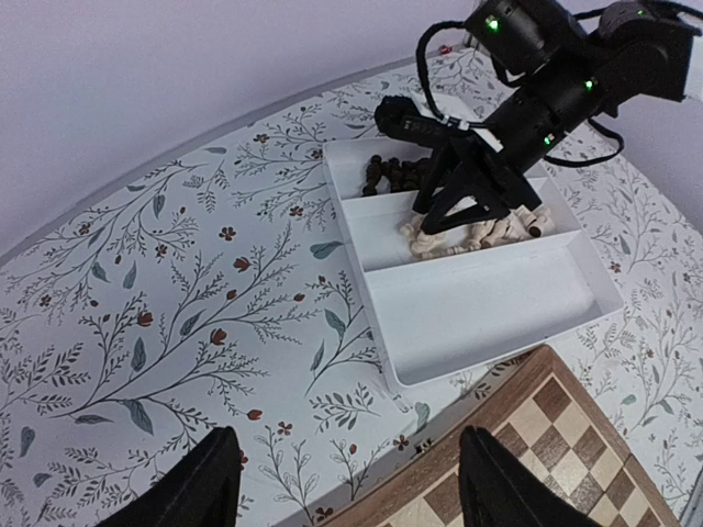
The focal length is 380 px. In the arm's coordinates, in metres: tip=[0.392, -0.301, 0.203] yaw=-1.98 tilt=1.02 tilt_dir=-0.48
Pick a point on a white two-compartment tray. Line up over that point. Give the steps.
White two-compartment tray: pixel (447, 315)
Going straight down, the gripper lands at: (324, 464)
Error right in the picture ≈ 0.110 m
Error up in the picture ≈ 0.128 m
Picture right, in the arm's axes = (cos(yaw), sin(yaw)) = (cos(-1.98), sin(-1.98)) = (-0.398, -0.917)
Picture up, in the arm's axes = (-sin(yaw), cos(yaw)) = (0.917, -0.398)
Move = error right × picture right + error up × picture up = 0.110 × (-0.398, -0.917) + 0.128 × (0.917, -0.398) = (0.074, -0.152) m
Target = tip + move = (0.392, -0.301) + (0.074, -0.152) = (0.466, -0.453) m
Length of the move = √(0.074² + (-0.152)²) = 0.169 m
Already lined up (within 0.02 m)? 0.169 ≥ 0.02, so no
